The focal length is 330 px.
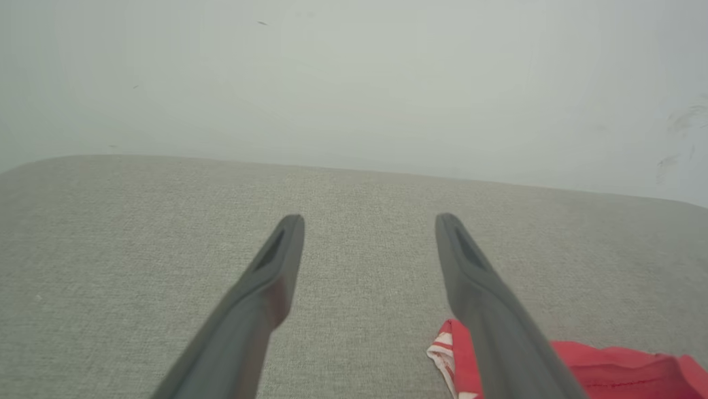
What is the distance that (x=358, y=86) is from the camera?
57.9 centimetres

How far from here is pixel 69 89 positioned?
22.59 inches

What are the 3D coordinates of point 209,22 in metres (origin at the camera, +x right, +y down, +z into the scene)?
(-0.222, -0.275, 0.528)

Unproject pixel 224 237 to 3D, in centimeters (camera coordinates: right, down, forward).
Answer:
(-11.6, 3.4, 31.0)

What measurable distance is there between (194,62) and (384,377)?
0.555m

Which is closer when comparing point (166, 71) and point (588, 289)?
point (588, 289)

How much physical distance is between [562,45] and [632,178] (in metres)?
0.374

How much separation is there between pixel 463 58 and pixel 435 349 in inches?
19.63

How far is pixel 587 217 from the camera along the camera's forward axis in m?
0.410

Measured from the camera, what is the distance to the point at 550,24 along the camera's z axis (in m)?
0.532

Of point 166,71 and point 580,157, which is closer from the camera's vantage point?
point 166,71

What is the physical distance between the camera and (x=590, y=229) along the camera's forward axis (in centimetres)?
38.2

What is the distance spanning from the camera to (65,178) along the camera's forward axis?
396mm

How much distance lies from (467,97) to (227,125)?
43.3 centimetres

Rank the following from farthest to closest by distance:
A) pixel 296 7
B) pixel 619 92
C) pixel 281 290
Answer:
pixel 619 92
pixel 296 7
pixel 281 290

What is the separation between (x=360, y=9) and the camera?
52.1cm

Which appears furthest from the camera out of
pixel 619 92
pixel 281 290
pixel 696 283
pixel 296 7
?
pixel 619 92

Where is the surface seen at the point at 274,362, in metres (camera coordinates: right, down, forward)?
(-0.050, 0.103, 0.214)

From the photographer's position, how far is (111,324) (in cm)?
22.7

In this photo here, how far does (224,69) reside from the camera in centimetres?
56.2

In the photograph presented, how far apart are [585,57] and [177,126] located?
0.738 metres

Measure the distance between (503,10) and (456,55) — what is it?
0.330ft

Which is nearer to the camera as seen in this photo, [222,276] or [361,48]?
[222,276]
